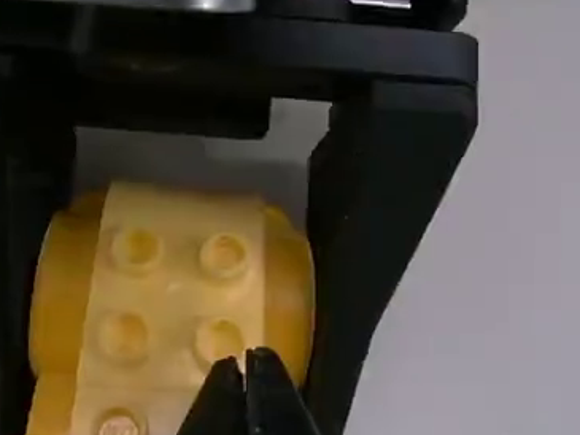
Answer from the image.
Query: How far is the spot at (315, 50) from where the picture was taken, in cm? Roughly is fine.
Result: ~10 cm
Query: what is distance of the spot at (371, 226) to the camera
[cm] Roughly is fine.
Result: ~11 cm
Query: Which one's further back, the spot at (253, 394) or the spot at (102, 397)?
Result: the spot at (102, 397)
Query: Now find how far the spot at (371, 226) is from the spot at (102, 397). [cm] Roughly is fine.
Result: ~5 cm
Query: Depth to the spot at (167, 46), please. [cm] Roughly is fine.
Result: ~10 cm
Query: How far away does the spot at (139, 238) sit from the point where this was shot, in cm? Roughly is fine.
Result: ~11 cm
